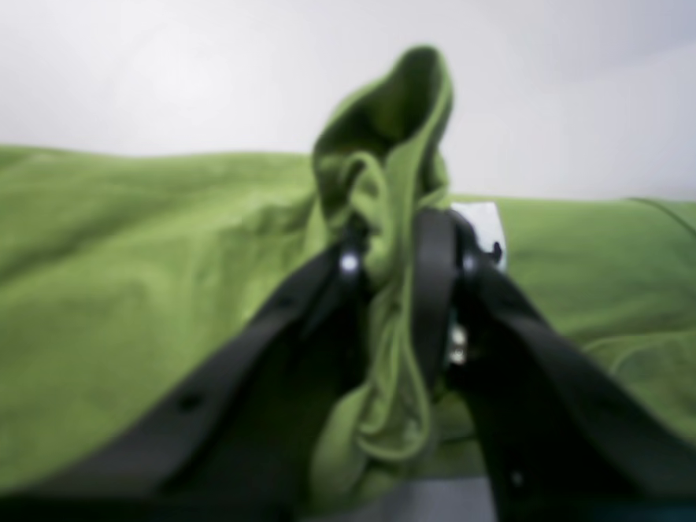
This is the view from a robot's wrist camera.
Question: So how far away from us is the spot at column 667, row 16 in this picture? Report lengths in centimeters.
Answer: 21.4 centimeters

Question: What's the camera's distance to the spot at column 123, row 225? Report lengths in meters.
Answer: 0.159 meters

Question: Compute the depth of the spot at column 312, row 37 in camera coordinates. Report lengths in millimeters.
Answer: 188 millimeters

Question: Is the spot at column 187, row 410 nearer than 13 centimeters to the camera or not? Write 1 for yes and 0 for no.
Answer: 1

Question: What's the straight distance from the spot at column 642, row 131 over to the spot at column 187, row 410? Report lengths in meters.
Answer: 0.251 meters

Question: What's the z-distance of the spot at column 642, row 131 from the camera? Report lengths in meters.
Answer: 0.213 meters

